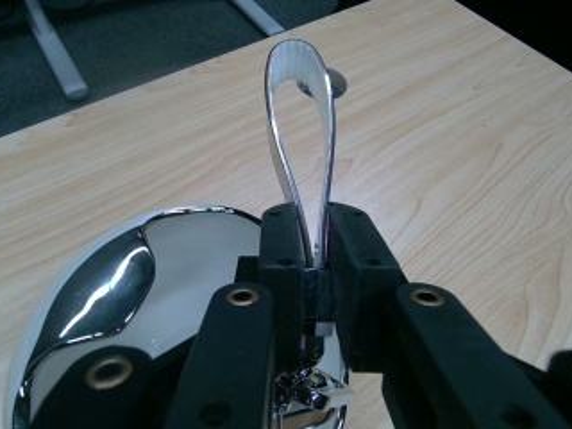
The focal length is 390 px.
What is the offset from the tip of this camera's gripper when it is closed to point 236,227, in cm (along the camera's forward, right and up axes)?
(6.1, -2.8, 0.2)

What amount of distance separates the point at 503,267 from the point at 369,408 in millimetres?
146

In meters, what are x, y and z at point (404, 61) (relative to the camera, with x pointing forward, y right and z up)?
(0.409, 0.124, 0.160)

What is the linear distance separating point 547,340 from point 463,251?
0.076 m

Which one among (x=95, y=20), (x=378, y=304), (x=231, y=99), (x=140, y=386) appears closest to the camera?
(x=140, y=386)

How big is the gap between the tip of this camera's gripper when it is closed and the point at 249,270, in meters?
0.028

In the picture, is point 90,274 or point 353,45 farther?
point 353,45

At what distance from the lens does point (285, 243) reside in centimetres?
8.9

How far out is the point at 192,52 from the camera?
55.34 inches

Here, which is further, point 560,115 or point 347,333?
point 560,115

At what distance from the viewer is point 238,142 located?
0.325 m

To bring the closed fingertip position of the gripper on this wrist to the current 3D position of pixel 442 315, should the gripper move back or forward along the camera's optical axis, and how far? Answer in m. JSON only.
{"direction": "back", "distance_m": 0.047}

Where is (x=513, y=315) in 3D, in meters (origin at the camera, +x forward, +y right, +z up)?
(0.266, 0.154, -0.068)

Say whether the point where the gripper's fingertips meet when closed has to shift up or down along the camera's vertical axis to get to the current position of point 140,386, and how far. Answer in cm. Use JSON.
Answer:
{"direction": "down", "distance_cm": 1.7}

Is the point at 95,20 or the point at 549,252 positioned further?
the point at 95,20

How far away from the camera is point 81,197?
0.917ft

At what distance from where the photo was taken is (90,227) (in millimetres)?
267

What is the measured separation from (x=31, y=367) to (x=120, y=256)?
42mm

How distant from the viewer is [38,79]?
124.5 centimetres

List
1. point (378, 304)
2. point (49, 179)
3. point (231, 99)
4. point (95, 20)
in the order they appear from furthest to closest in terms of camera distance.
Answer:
point (95, 20)
point (231, 99)
point (49, 179)
point (378, 304)

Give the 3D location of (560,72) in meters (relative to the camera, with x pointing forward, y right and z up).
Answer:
(0.427, 0.297, 0.154)

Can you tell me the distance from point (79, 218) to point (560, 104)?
0.456 meters

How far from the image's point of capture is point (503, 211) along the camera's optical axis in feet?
1.031

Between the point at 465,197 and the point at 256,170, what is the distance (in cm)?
17.0

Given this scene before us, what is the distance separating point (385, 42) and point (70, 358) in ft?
1.384

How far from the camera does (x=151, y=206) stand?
11.11 inches

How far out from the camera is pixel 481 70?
1.357 ft
